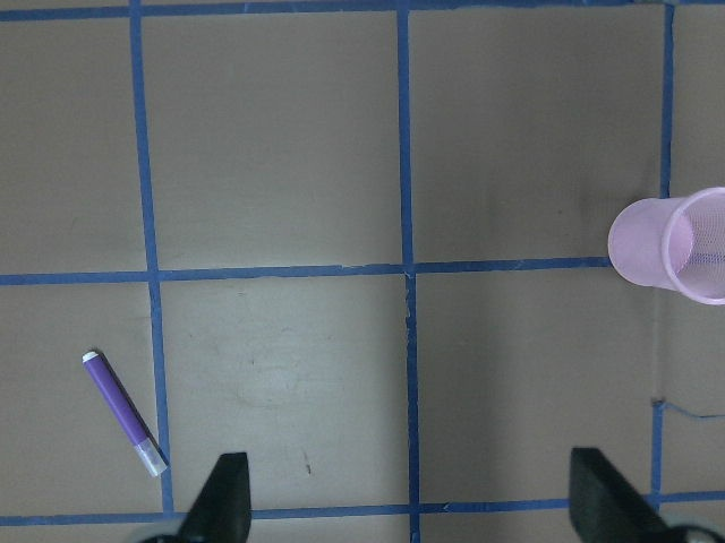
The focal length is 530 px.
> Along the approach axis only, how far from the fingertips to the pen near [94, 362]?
About 327 mm, forward only.
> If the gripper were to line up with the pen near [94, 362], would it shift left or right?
Should be left.
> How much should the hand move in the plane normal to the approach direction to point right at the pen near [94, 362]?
Go 270 mm left and 64 mm down.
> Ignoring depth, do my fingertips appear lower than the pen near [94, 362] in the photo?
Yes.
